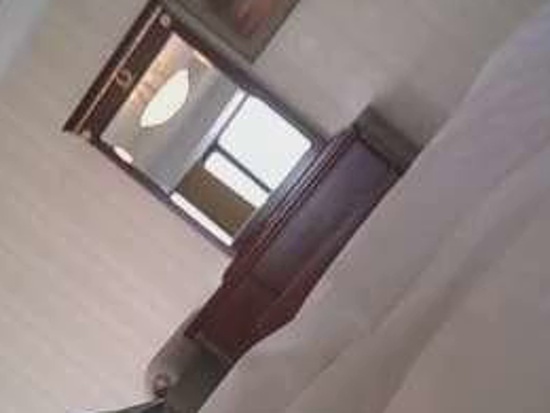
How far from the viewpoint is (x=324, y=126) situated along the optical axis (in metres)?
3.60

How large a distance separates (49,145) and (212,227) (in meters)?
0.85

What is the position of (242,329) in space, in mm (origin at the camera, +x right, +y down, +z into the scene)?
(-130, 504, 3407)

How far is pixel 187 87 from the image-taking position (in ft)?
12.01

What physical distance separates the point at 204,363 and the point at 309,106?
117.9 centimetres

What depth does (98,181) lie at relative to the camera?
3.88 meters

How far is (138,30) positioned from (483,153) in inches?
118.59

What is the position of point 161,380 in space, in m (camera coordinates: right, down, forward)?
(-0.436, 0.677, 3.249)

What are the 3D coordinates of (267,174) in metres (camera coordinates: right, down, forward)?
(-0.027, -0.139, 3.691)

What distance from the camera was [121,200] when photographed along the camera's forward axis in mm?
3875

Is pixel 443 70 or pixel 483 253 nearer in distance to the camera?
pixel 483 253

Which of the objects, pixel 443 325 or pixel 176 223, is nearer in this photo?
pixel 443 325

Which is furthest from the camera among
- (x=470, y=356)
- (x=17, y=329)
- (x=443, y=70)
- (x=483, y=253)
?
(x=17, y=329)

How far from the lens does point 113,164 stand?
12.496 ft

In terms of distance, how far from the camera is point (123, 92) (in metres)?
3.70

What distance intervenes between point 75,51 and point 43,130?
0.40 meters

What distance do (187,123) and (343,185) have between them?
2.892ft

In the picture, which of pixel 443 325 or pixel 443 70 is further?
pixel 443 70

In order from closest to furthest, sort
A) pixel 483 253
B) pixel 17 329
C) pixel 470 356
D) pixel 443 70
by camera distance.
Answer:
pixel 470 356, pixel 483 253, pixel 443 70, pixel 17 329

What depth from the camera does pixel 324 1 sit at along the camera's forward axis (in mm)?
3482

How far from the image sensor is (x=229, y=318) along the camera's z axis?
3417 millimetres

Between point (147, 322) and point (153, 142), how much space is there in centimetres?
87.8

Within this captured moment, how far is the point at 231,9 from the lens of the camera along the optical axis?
356.3 cm
